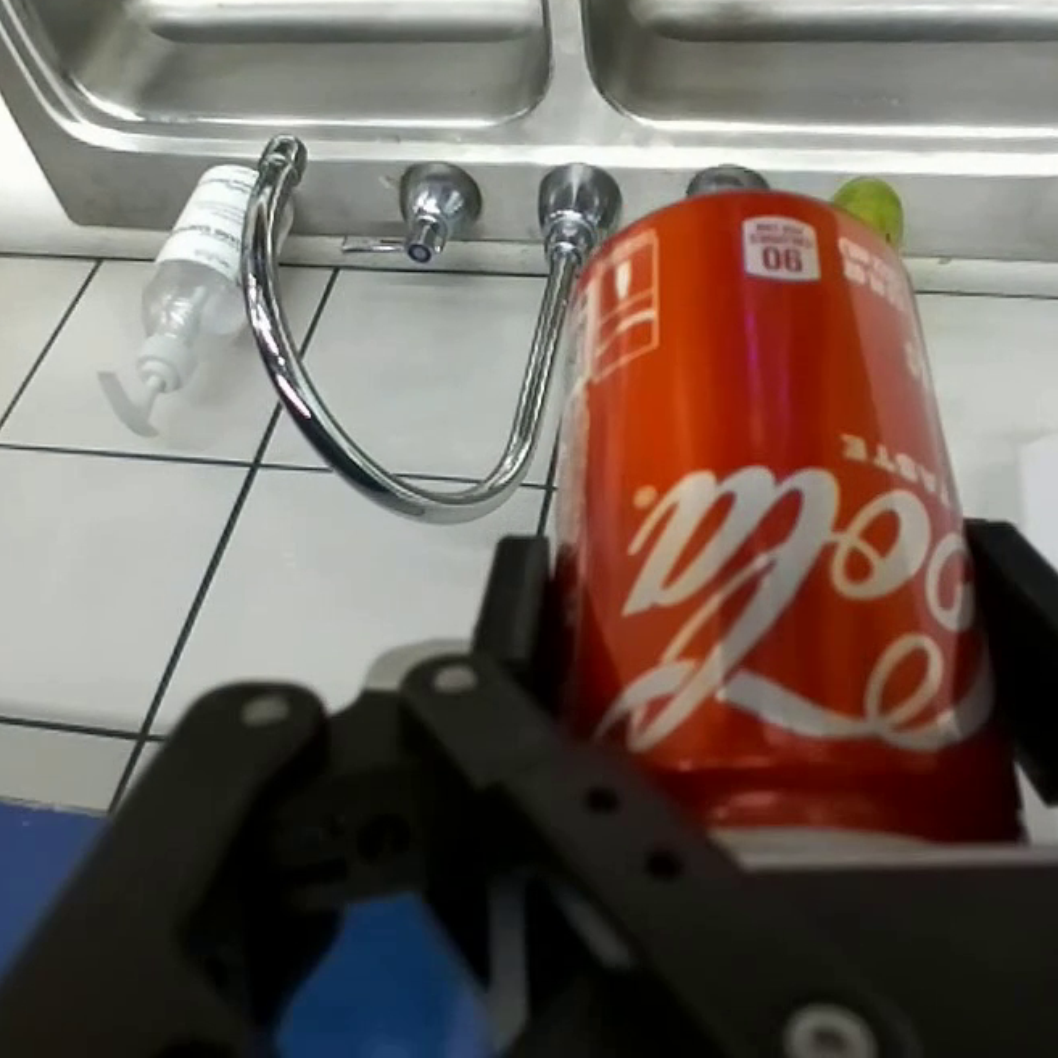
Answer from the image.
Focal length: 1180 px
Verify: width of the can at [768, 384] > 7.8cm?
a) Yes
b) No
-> b)
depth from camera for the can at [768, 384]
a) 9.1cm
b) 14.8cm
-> b)
